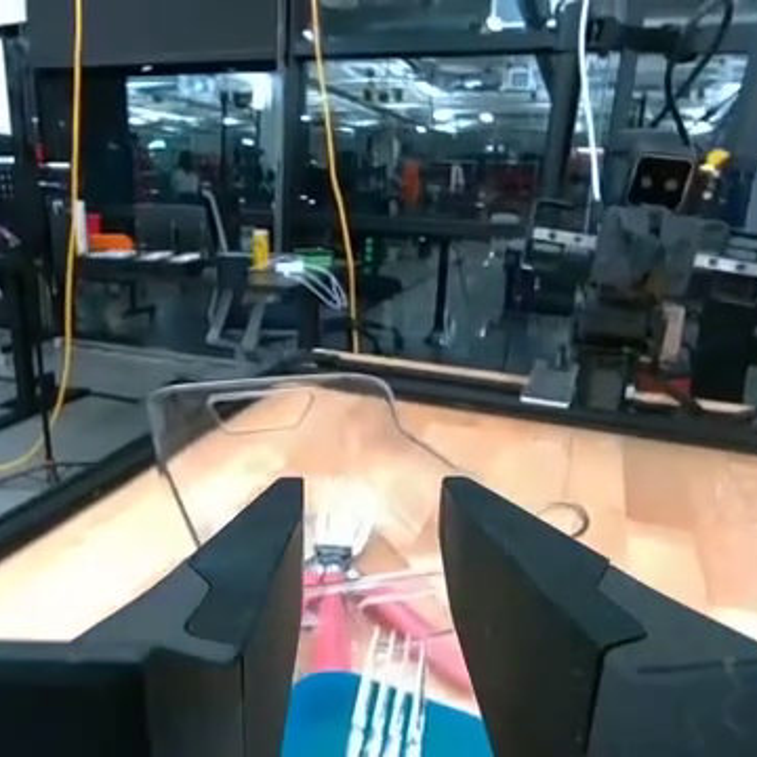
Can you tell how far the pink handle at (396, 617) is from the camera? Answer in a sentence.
The distance between the camera and the pink handle at (396, 617) comes out to 38.4 centimetres.
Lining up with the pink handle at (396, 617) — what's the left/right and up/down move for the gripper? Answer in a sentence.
To aim the arm at the pink handle at (396, 617), jog it 4.0 centimetres to the right and 19.9 centimetres down.
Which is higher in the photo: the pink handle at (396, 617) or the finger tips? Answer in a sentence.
The finger tips are higher in the photo.
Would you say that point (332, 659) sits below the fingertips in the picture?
Yes.
